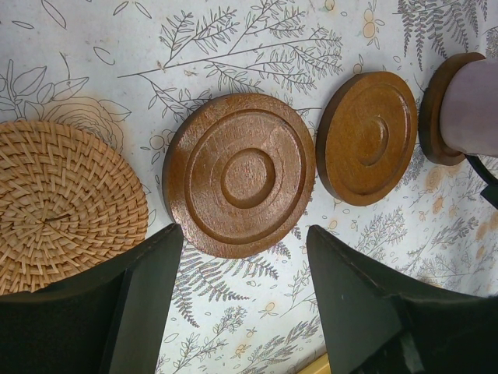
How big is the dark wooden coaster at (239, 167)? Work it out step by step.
Actual size ≈ 10.6 cm
Edges: (238, 94), (238, 257)
Size in the image = 257 − 94 = 163 px
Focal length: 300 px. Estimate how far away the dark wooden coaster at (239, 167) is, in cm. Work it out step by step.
Distance from the camera = focal length × actual size ÷ size in the image = 300 × 10.6 ÷ 163 = 19.5 cm
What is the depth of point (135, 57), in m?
0.15
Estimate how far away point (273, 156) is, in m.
0.20
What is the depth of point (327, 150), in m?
0.22
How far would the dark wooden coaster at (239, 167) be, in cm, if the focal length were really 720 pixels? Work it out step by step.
Distance from the camera = focal length × actual size ÷ size in the image = 720 × 10.6 ÷ 163 = 46.8 cm
